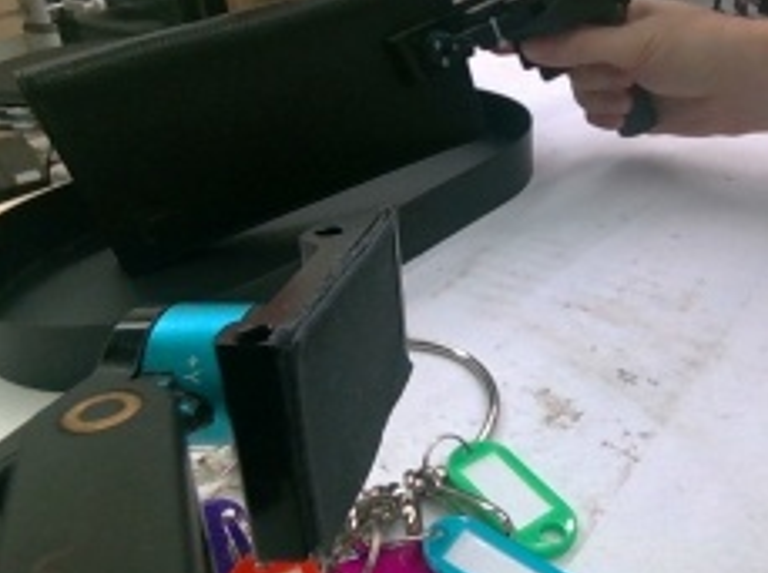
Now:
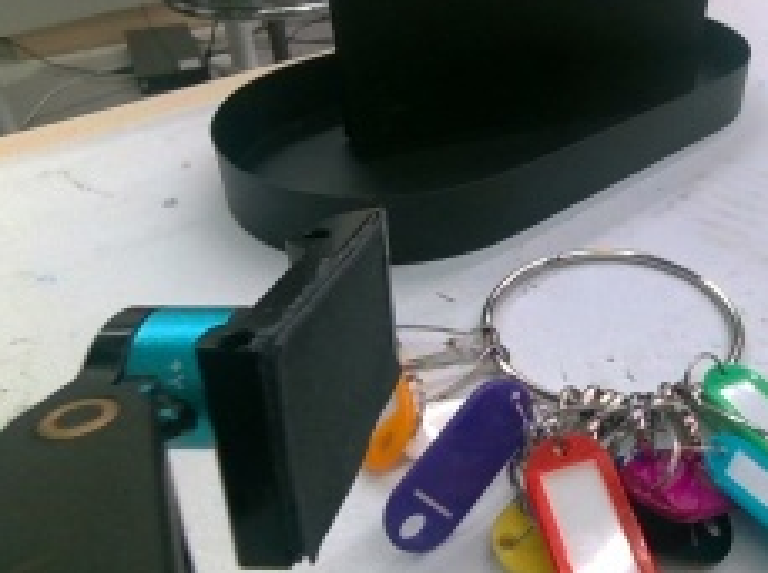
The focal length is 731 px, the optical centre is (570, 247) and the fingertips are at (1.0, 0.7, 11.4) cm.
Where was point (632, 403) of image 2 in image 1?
[365, 498]
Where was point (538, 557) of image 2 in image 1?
out of view
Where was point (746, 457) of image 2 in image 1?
[472, 535]
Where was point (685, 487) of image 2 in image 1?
out of view
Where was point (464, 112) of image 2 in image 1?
[236, 214]
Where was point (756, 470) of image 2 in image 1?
[480, 547]
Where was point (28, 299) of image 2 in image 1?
out of view
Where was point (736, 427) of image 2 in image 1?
[470, 505]
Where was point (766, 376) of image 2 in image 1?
[514, 447]
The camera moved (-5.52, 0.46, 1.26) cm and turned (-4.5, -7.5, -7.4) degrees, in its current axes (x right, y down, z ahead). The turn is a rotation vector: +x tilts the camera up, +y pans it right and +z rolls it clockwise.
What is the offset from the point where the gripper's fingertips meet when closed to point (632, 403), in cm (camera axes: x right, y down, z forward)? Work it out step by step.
Same point in image 1: (365, 498)
Lens distortion: small
With the camera's turn undone = (365, 498) rotated by (4.5, 7.5, 7.4) degrees = (443, 408)
Shift in x = 443 - 632 = -189 px
Pixels from centre = 443 - 570 = -127 px
Depth = (focal length × move right - pixels from centre × move ahead) / shift = (731 × (-5.52) - (-127) × 1.26) / (-189) = (-4035.12 - (-160.02)) / (-189) = -3875.1 / (-189) = 20.5 cm
Right of the camera = (x - centre x) × depth / focal length = (632 - 570) × 20.5 / 731 = 1.7 cm
Down from the camera = (y - centre y) × depth / focal length = (403 - 247) × 20.5 / 731 = 4.4 cm
Offset = (right, down, depth) - fingertips = (1.7, 4.4, 20.5) - (1.0, 0.7, 11.4) = (0.7, 3.7, 9.1) cm
Is that point where the fingertips would close? no
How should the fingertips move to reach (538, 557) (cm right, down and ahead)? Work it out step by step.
Same point in image 1: out of view, so can't triangulate
Depth by eye ≈ 17.0 cm
Right of the camera = (x - centre x) × depth / focal length = (538 - 570) × 17.0 / 731 = -0.7 cm
Down from the camera = (y - centre y) × depth / focal length = (557 - 247) × 17.0 / 731 = 7.2 cm
Offset = (right, down, depth) - fingertips = (-0.7, 7.2, 17.0) - (1.0, 0.7, 11.4) = (-1.7, 6.5, 5.6) cm
Is that point where the fingertips would close? no
